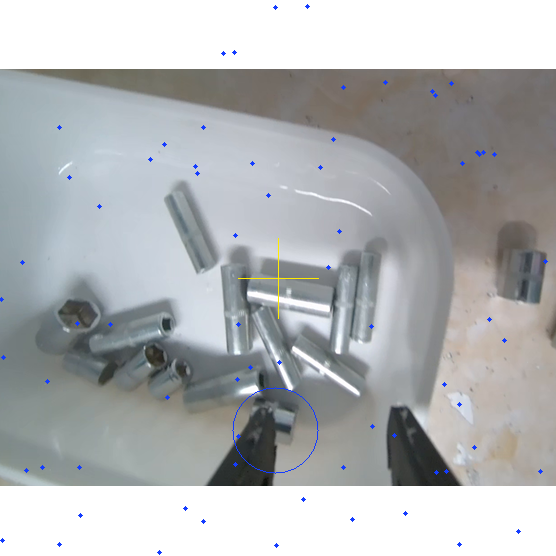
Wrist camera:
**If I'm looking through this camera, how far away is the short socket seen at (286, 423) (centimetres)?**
17.4

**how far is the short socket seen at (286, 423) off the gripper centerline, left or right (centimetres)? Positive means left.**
2.1

